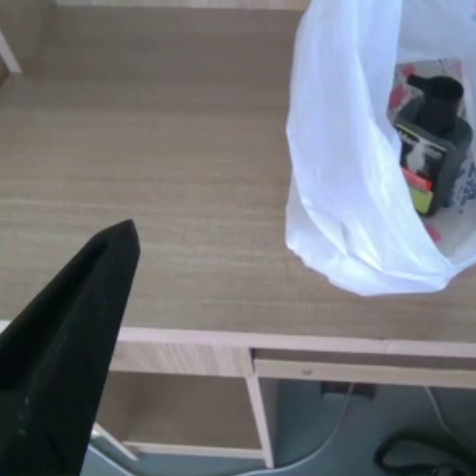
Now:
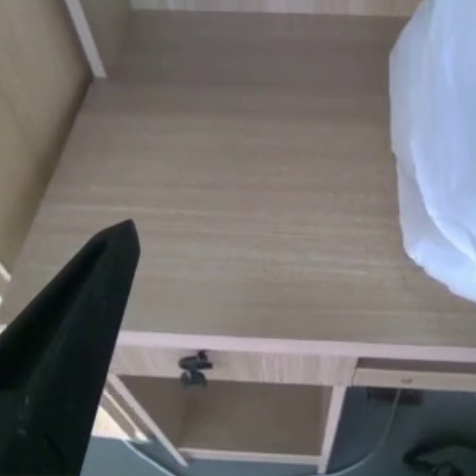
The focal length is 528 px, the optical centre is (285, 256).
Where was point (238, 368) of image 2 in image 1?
[138, 358]
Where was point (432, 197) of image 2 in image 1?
[305, 188]
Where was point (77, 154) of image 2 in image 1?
out of view
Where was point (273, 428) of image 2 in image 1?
[219, 422]
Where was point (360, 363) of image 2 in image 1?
[254, 354]
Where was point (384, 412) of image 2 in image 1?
[335, 407]
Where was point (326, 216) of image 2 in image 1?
[219, 208]
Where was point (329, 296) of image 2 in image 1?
[210, 286]
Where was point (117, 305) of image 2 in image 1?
on the gripper
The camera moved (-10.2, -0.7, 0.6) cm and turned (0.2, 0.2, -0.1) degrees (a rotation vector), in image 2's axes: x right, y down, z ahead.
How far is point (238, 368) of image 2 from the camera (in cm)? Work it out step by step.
Same point in image 1: (138, 358)
Lens distortion: small
Corrected for the turn = (138, 358) rotated by (-0.2, -0.2, 0.1) degrees = (136, 360)
Shift in x = 136 − 238 = -102 px
Pixels from centre = 136 − 285 = -149 px
Depth = (focal length × move right − pixels from centre × move ahead) / shift = (528 × (-10.2) − (-149) × 0.6) / (-102) = (-5385.6 − (-89.4)) / (-102) = -5296.2 / (-102) = 51.9 cm
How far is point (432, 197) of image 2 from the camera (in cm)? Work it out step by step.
Same point in image 1: (305, 188)
Lens distortion: small
Corrected for the turn = (305, 188) rotated by (-0.2, -0.2, 0.1) degrees = (303, 190)
Shift in x = 303 − 432 = -129 px
Pixels from centre = 303 − 285 = 18 px
Depth = (focal length × move right − pixels from centre × move ahead) / shift = (528 × (-10.2) − 18 × 0.6) / (-129) = (-5385.6 − 10.8) / (-129) = -5396.4 / (-129) = 41.8 cm
